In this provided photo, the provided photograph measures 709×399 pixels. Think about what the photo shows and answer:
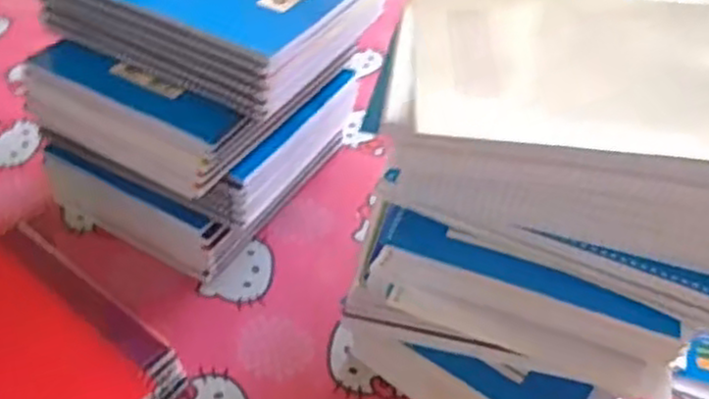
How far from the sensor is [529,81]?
48.9cm

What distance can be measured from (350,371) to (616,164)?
295mm

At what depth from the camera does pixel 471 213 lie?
50.6 cm

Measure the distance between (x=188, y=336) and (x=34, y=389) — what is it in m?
0.13

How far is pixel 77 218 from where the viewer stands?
731 millimetres

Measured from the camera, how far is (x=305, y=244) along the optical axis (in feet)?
2.39

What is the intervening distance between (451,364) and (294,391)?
5.24 inches

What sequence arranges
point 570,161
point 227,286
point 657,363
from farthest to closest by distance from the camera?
point 227,286 → point 657,363 → point 570,161

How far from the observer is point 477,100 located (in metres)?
0.46

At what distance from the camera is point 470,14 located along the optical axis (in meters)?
0.53

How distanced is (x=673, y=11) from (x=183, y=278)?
474 mm

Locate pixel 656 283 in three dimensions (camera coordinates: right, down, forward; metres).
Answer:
(0.194, 0.053, 0.483)

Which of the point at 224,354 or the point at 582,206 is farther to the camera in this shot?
the point at 224,354

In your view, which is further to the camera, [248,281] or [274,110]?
[248,281]

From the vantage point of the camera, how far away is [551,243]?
0.50 metres

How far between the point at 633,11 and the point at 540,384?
0.946 feet

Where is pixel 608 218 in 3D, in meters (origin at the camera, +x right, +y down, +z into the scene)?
(0.164, 0.011, 0.481)

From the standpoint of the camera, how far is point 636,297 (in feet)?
1.60

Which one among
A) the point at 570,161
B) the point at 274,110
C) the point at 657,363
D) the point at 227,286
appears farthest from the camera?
the point at 227,286

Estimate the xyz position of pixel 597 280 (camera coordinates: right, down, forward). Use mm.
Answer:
(161, 53, 496)

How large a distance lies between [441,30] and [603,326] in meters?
0.24

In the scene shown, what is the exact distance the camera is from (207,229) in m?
0.66

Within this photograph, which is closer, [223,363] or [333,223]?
[223,363]
